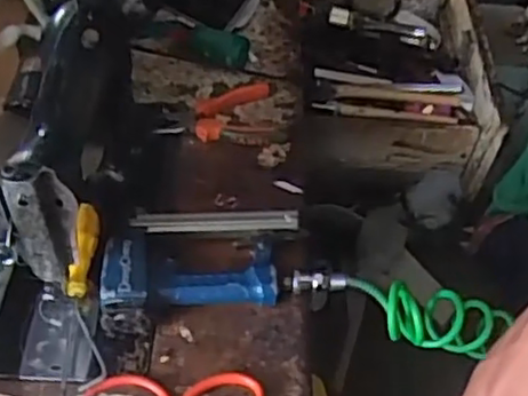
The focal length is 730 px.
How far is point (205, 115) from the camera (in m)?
0.868
